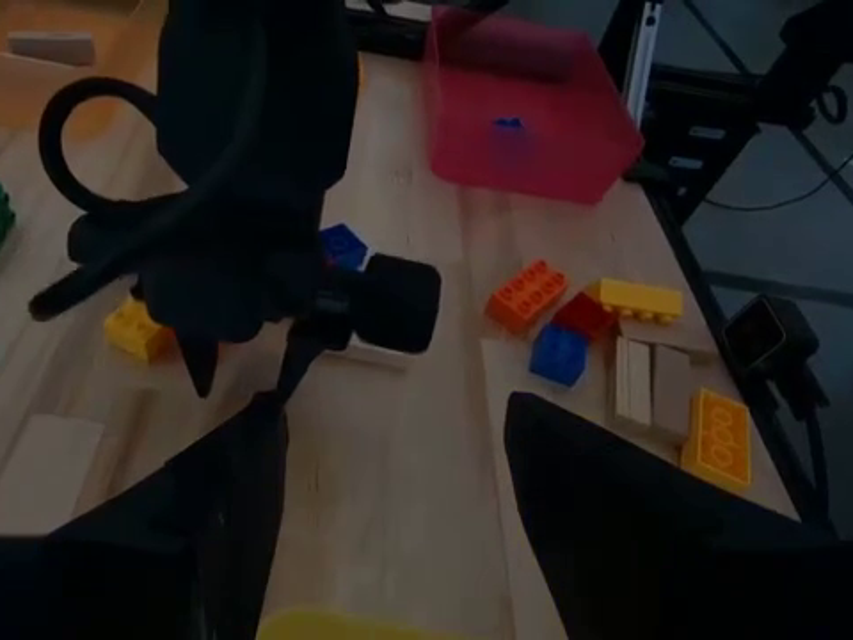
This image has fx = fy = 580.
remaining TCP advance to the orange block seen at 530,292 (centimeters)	31
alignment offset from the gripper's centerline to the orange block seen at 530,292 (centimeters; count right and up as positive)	[12, -7]
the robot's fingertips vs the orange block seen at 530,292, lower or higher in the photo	lower
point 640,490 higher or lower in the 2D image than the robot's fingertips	lower
